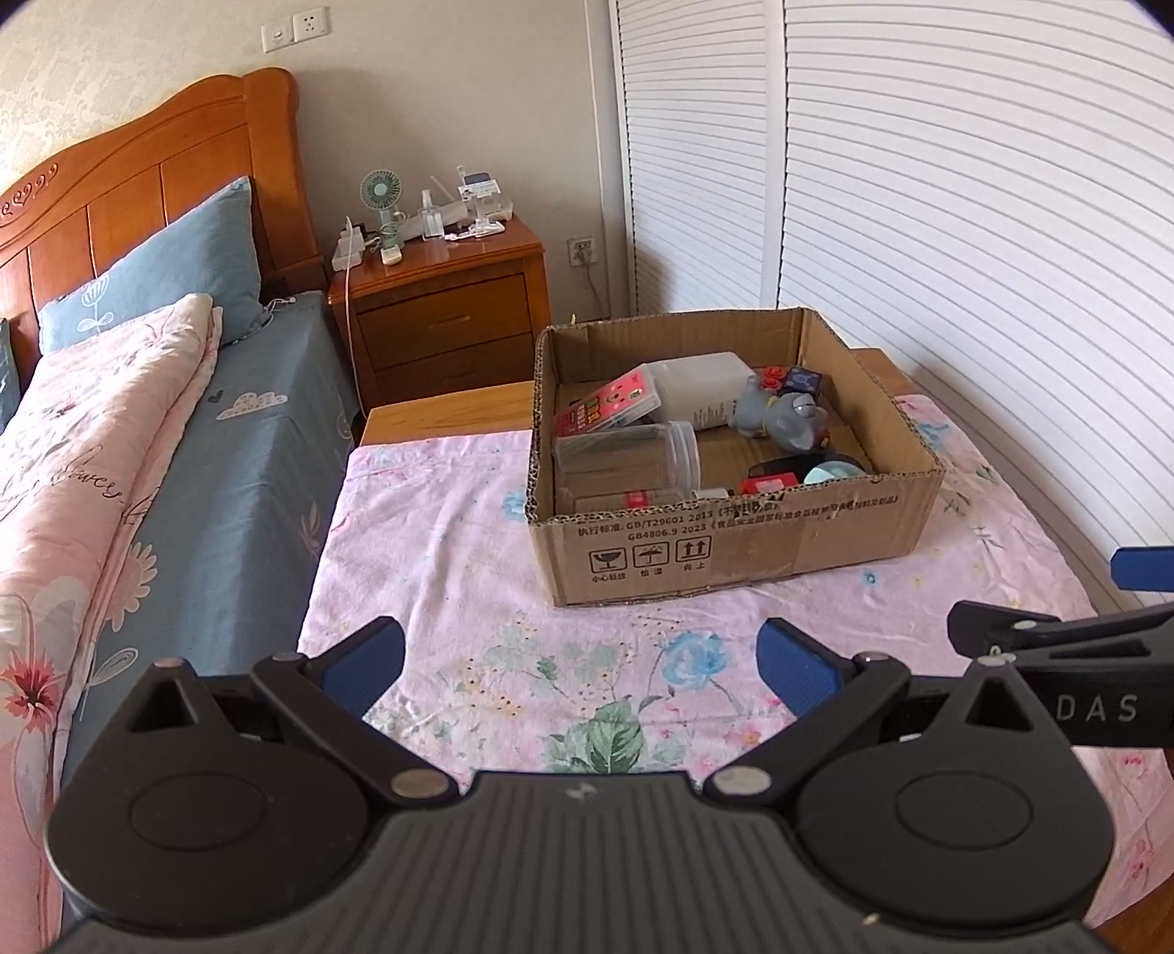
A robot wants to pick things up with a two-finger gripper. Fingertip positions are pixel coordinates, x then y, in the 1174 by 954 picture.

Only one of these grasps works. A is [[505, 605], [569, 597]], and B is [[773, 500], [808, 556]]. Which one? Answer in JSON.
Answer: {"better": "B", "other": "misses"}

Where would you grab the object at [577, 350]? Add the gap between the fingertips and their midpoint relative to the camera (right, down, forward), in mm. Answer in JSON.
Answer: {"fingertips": [[518, 459], [567, 454]], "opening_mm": 34, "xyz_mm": [-26, -24, 374]}

